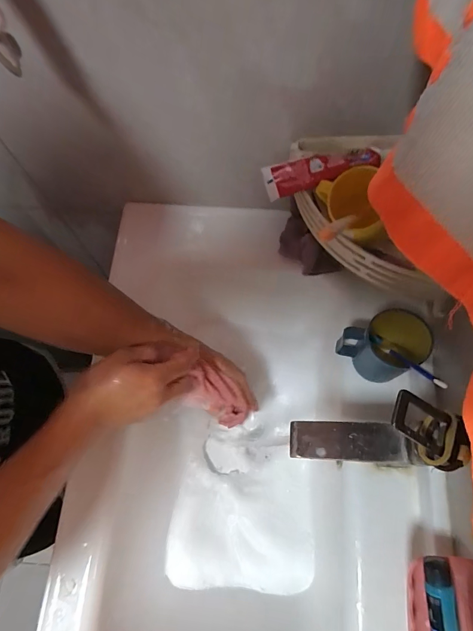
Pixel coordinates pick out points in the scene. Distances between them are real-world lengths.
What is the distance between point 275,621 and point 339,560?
0.131 meters

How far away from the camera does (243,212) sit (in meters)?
0.629

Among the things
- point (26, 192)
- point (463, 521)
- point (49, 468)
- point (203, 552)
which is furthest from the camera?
point (26, 192)

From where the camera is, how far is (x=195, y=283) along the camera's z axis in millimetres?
654

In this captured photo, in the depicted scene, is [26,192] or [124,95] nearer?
[124,95]

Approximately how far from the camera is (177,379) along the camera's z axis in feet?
1.373

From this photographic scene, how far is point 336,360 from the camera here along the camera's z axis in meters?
0.592

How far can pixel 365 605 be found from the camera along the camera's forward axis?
45.7cm

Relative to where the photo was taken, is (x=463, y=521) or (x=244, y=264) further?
(x=244, y=264)

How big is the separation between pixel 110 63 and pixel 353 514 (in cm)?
70.9

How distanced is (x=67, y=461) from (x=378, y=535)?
0.479m

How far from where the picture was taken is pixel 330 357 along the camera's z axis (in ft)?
1.958

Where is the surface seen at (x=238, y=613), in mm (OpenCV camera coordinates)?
(3, 454, 466)

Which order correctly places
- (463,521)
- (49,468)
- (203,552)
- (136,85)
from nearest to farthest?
(49,468), (463,521), (136,85), (203,552)

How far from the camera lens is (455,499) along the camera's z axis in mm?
401

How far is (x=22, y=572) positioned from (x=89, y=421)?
163.6 centimetres

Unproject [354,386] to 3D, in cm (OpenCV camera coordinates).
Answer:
(20.5, 12.8, 57.3)

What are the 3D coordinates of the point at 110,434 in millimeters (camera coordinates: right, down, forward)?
(-186, 183, 500)

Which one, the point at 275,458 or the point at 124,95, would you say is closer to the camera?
the point at 124,95

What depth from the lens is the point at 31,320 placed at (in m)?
0.351

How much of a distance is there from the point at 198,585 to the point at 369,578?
0.873 feet

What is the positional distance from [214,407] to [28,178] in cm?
49.4

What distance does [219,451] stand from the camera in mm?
595
